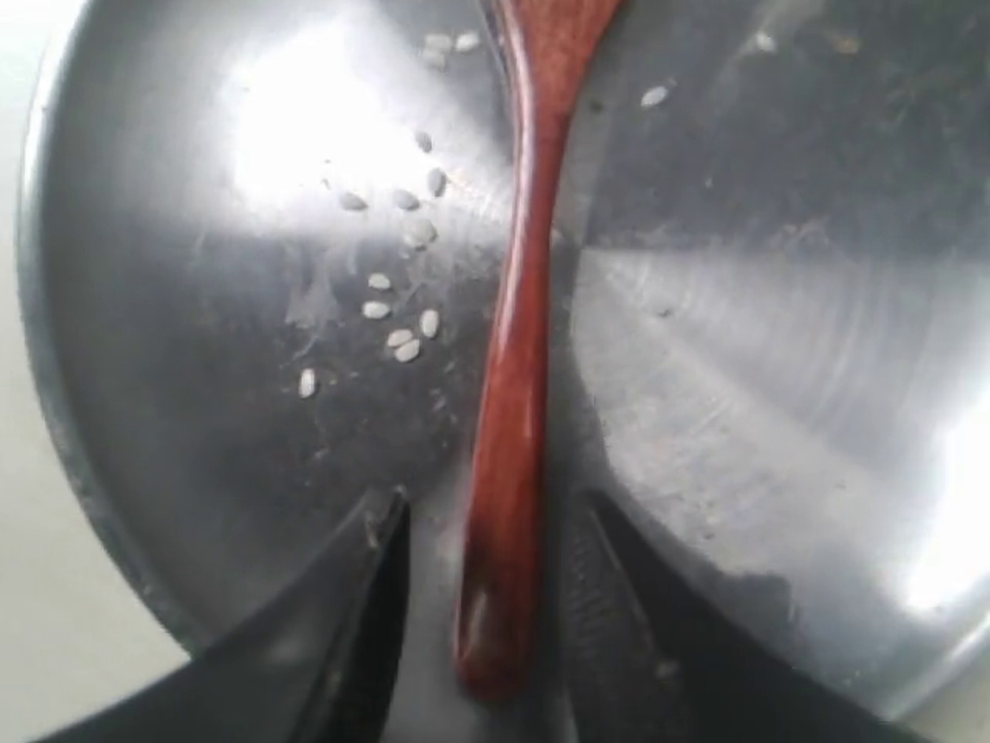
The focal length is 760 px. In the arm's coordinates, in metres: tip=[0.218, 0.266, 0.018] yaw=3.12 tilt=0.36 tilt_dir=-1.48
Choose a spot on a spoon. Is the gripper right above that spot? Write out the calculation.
Spoon: pixel (551, 34)
Going straight down, the gripper lands at: (491, 525)
Offset right in the image ≈ 0.009 m
Offset up in the image ≈ 0.088 m
Image right, in the arm's axes = (cos(yaw), sin(yaw)) = (cos(3.12), sin(3.12)) = (-1.000, 0.022)
Image up, in the arm's axes = (-sin(yaw), cos(yaw)) = (-0.022, -1.000)
Move = offset right × image right + offset up × image up = 0.009 × (-1.000, 0.022) + 0.088 × (-0.022, -1.000) = (-0.011, -0.088) m
Target = tip + move = (0.218, 0.266) + (-0.011, -0.088) = (0.207, 0.178) m
Length of the move = √((-0.011)² + (-0.088)²) = 0.089 m
Lined up (within 0.02 m)? 0.089 ≥ 0.02, so no
